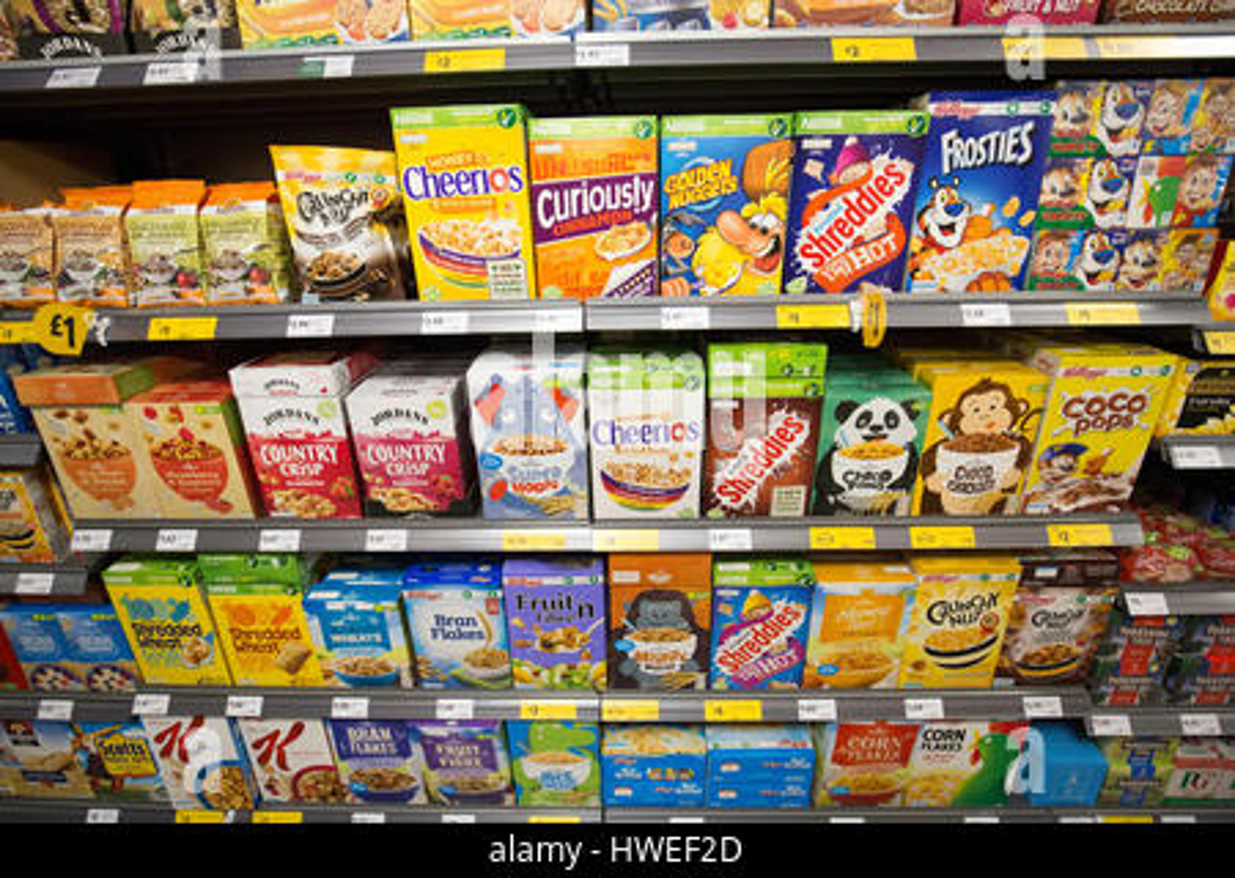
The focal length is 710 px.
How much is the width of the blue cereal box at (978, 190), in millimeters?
170 millimeters
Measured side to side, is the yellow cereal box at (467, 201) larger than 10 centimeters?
yes
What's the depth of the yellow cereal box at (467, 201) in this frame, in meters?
1.055 meters
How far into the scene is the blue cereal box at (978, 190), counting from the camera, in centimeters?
103.8 centimeters
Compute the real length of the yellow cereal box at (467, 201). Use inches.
11.3 inches
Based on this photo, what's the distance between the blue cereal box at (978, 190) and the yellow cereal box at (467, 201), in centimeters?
75.4 centimeters
